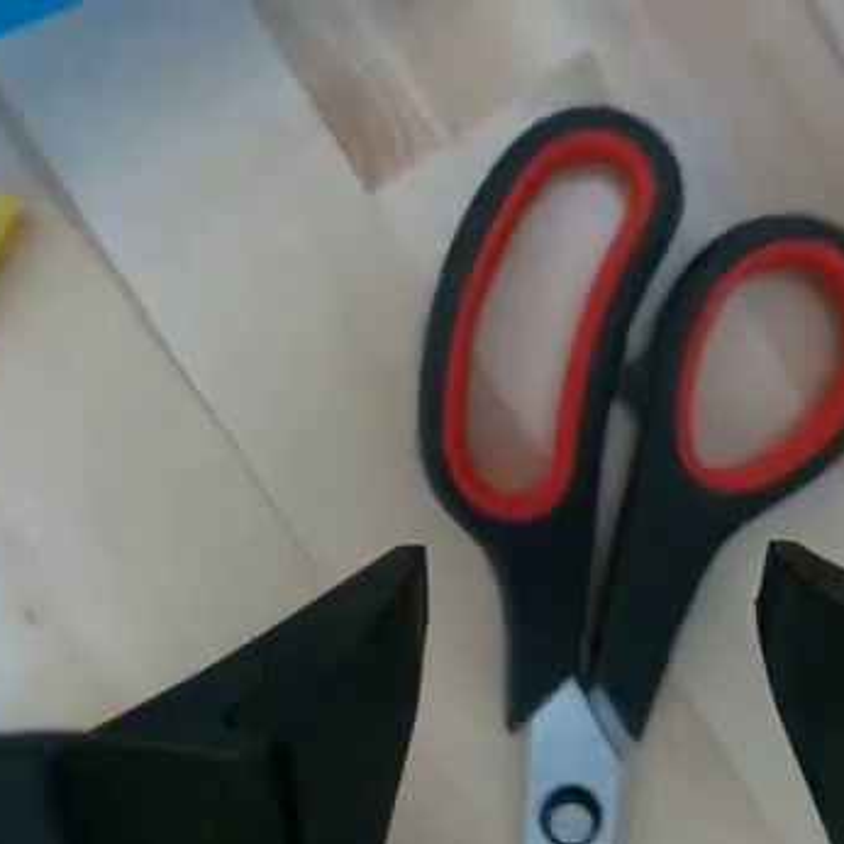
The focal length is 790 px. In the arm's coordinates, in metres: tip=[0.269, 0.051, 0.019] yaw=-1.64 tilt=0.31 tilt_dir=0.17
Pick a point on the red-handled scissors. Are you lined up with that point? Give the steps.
Red-handled scissors: at (586, 669)
Where the gripper would land: (596, 549)
Gap right in the image ≈ -0.001 m
Gap up in the image ≈ -0.021 m
Image right, in the arm's axes = (cos(yaw), sin(yaw)) = (cos(-1.64), sin(-1.64)) = (-0.069, -0.998)
Image up, in the arm's axes = (-sin(yaw), cos(yaw)) = (0.998, -0.069)
Move = gap right · image right + gap up · image up = -0.001 · (-0.069, -0.998) + (-0.021) · (0.998, -0.069) = (-0.021, 0.002) m
Target = tip + move = (0.269, 0.051) + (-0.021, 0.002) = (0.248, 0.053) m
Distance to move = √((-0.021)² + 0.002²) = 0.021 m
Lined up (within 0.02 m)? 0.021 ≥ 0.02, so no
